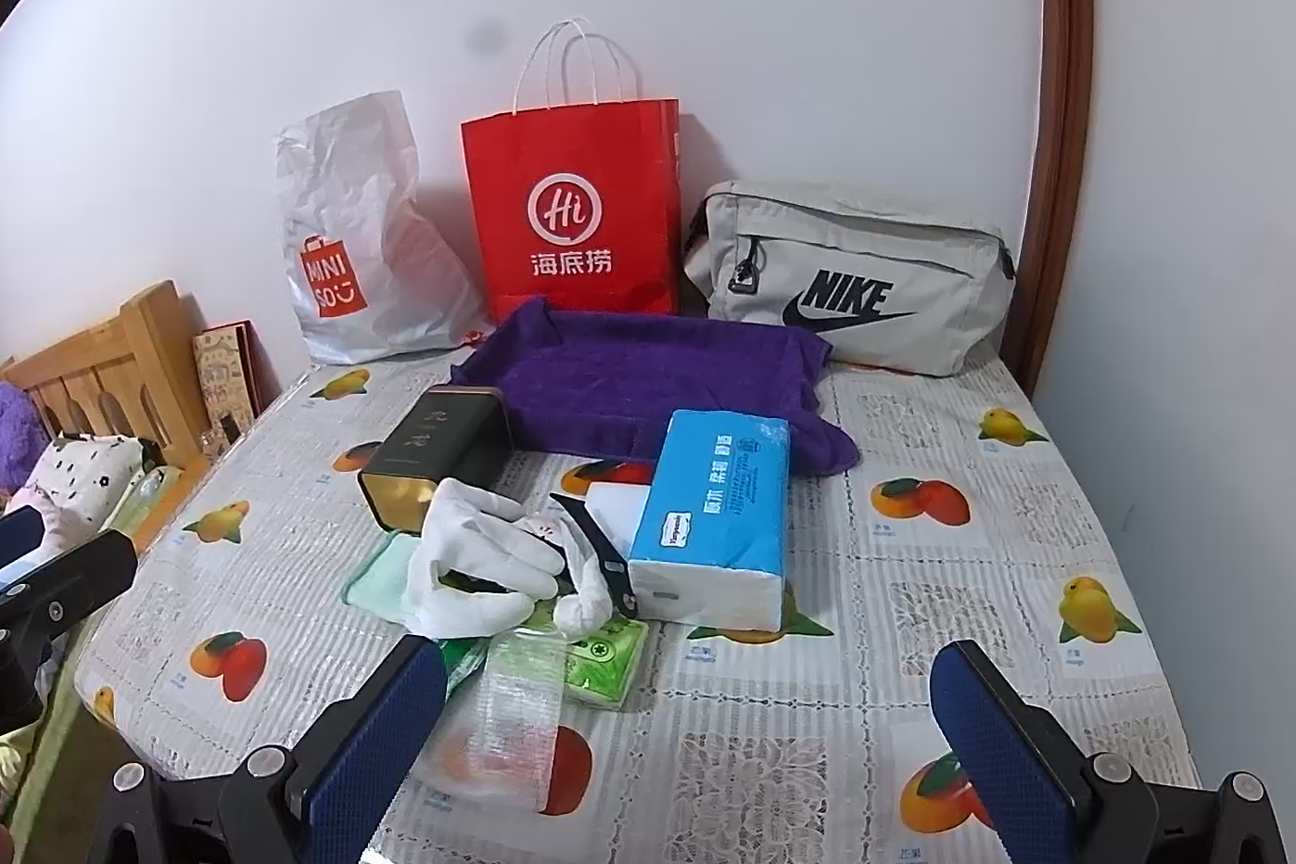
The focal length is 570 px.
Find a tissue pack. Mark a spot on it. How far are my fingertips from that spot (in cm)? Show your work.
Where the fingertips would meet: pixel (694, 634), depth ≈ 12.9 cm
Tissue pack: pixel (716, 515), depth ≈ 33.9 cm
Ahead = object depth - fingertip depth = 33.9 - 12.9 = 21.0 cm
Right of the fingertips ≈ 1.4 cm
Down from the fingertips ≈ -1.4 cm
Total distance = √(ahead² + right² + down²) = √(21.0² + 1.4² + (-1.4)²) = 21.1 cm
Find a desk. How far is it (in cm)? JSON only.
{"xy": [957, 552], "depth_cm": 38.8}
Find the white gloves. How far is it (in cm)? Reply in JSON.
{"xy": [479, 552], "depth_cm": 29.6}
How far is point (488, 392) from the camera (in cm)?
44.8
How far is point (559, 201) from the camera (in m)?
0.569
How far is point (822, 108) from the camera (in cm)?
58.9
